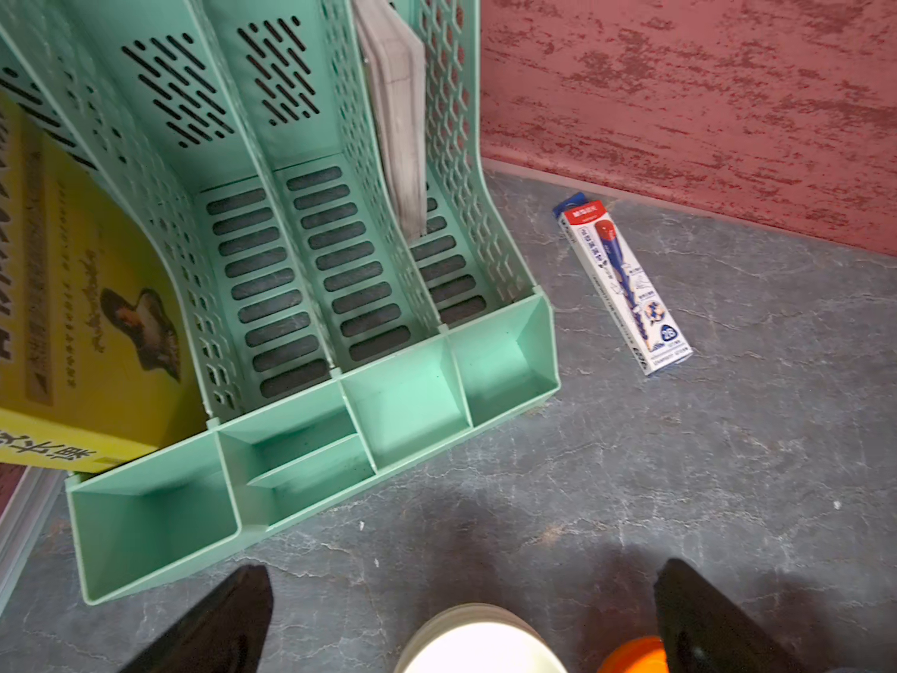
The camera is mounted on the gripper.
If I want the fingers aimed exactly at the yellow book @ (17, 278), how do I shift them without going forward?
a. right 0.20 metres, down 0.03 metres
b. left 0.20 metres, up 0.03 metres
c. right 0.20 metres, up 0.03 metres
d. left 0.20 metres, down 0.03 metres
b
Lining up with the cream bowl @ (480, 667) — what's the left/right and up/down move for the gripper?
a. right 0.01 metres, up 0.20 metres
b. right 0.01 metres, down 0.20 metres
b
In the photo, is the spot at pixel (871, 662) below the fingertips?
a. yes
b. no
a
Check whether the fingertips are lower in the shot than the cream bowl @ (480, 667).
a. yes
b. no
b
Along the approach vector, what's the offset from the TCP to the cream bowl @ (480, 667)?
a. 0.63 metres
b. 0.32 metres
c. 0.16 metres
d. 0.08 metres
d
